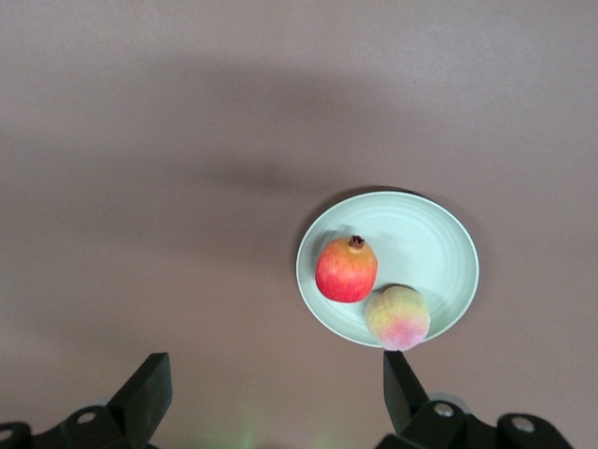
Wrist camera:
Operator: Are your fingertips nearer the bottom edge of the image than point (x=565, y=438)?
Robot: no
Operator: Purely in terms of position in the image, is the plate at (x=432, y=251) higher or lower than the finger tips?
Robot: higher
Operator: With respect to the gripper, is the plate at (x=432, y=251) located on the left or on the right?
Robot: right
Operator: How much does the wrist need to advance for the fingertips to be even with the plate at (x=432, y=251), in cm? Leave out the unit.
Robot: 28.9
